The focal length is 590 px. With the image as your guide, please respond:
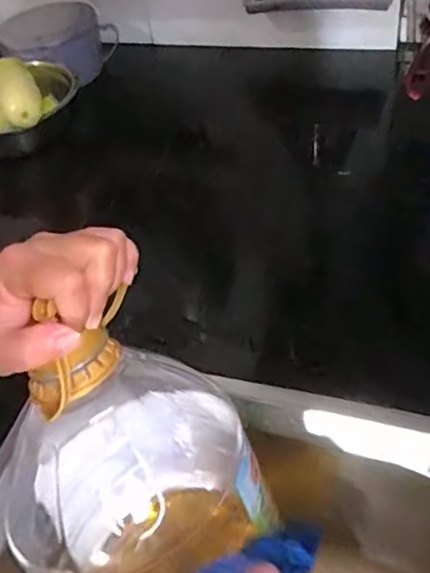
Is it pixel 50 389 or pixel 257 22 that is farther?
pixel 257 22

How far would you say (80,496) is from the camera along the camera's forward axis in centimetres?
49.7

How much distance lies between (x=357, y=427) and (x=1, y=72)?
58.8cm

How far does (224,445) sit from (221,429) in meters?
0.01

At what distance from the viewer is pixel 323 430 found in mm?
464

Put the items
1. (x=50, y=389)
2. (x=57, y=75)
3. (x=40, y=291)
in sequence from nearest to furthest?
(x=40, y=291), (x=50, y=389), (x=57, y=75)

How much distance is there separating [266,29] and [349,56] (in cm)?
13.4

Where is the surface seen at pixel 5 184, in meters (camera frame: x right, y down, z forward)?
(-0.266, -0.131, 0.737)

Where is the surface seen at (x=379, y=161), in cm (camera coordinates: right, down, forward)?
(20.7, -15.8, 72.3)

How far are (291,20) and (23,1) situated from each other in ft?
1.49

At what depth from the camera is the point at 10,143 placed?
0.71m

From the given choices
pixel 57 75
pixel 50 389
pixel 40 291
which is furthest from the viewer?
pixel 57 75

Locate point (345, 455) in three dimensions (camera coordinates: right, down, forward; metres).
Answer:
(0.097, 0.122, 0.469)

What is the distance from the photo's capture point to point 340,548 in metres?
0.57

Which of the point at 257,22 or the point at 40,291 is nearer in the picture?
the point at 40,291

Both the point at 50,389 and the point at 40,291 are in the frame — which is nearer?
the point at 40,291

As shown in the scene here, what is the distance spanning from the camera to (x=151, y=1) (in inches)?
33.71

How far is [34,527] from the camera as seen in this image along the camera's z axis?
44.8 cm

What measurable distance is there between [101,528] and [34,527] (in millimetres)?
74

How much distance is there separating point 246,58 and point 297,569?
72.5 centimetres

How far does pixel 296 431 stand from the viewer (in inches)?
18.53

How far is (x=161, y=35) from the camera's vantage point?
35.32 inches

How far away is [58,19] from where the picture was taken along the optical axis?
806 mm
